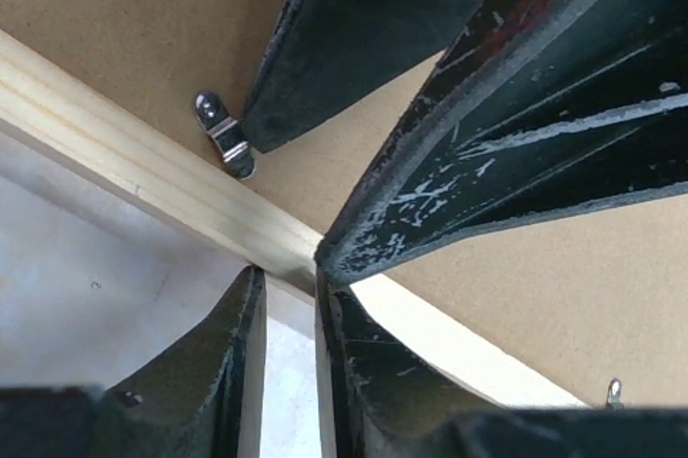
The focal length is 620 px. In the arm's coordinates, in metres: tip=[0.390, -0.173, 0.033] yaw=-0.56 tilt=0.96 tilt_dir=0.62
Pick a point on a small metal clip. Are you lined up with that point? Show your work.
Small metal clip: pixel (219, 124)
Where the gripper would land if lowered vertically: (290, 284)
Error right in the image ≈ -0.016 m
Error up in the image ≈ 0.038 m
Image right, in the arm's axes = (cos(yaw), sin(yaw)) = (cos(-0.56), sin(-0.56)) = (0.847, -0.531)
Image up, in the arm's axes = (-sin(yaw), cos(yaw)) = (0.531, 0.847)
Move = error right × image right + error up × image up = -0.016 × (0.847, -0.531) + 0.038 × (0.531, 0.847) = (0.007, 0.041) m
Target = tip + move = (0.390, -0.173) + (0.007, 0.041) = (0.397, -0.132) m
Length of the move = √(0.007² + 0.041²) = 0.042 m
Lined up (within 0.02 m)? 0.042 ≥ 0.02, so no
